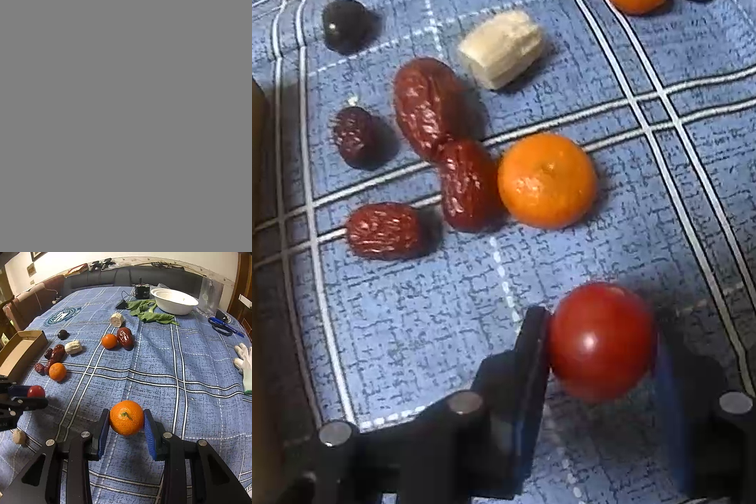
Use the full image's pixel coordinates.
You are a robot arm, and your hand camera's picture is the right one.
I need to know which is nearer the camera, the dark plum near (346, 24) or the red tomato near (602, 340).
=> the red tomato
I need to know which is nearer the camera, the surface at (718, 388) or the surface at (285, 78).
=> the surface at (718, 388)
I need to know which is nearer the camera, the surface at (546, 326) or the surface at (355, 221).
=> the surface at (546, 326)
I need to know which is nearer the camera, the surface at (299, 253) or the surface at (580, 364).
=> the surface at (580, 364)
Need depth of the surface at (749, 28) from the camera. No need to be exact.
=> 0.17 m
